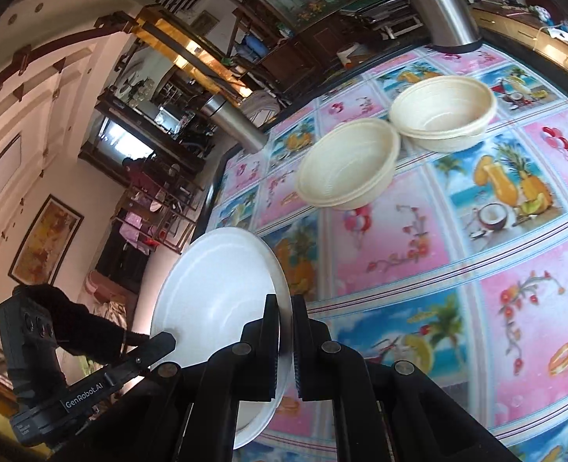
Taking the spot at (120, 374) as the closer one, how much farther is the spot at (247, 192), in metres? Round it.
0.4

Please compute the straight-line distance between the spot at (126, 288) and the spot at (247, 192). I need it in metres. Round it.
3.8

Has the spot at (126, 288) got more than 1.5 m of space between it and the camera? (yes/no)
yes

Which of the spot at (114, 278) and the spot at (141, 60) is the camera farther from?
spot at (141, 60)

